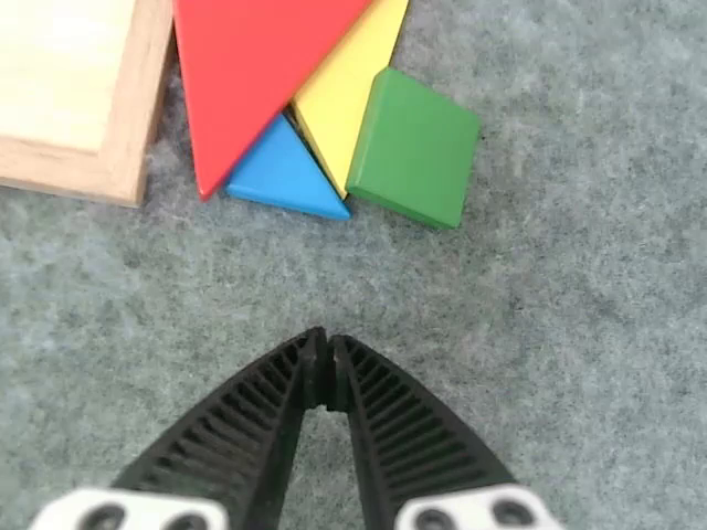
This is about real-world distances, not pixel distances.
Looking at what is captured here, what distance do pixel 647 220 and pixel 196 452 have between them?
6.31 inches

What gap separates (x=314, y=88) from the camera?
0.14 m

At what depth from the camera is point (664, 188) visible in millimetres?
175

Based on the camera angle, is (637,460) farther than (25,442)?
Yes

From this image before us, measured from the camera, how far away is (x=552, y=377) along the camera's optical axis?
15.6cm

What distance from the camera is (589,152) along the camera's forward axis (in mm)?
170

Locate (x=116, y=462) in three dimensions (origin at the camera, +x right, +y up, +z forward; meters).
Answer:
(-0.062, -0.049, 0.125)

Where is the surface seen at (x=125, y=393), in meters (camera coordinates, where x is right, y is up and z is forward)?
(-0.061, -0.033, 0.128)

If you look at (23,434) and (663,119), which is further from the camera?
(663,119)

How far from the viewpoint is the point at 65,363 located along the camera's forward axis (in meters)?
0.13

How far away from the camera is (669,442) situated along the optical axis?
6.42 inches

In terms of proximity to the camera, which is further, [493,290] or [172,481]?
[493,290]

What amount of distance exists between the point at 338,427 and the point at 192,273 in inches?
2.31

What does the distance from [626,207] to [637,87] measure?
45 millimetres

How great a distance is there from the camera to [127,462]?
12.6cm

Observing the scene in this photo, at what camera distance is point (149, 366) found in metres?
0.13

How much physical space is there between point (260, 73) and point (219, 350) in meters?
0.07

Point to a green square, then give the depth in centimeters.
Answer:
[414,147], 14.4 centimeters
